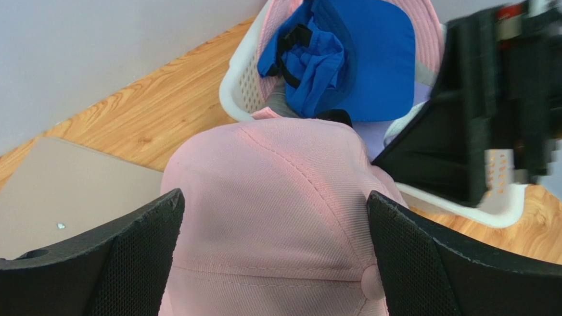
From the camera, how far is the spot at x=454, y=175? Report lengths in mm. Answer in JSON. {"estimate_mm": 185}
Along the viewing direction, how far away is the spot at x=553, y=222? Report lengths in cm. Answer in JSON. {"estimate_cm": 45.2}
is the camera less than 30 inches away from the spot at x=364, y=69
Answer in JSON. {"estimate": true}
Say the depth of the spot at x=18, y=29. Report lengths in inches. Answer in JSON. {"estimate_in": 11.2}
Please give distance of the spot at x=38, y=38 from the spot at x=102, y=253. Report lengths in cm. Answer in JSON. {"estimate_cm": 33.0}
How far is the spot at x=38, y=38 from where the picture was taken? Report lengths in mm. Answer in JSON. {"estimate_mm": 303}
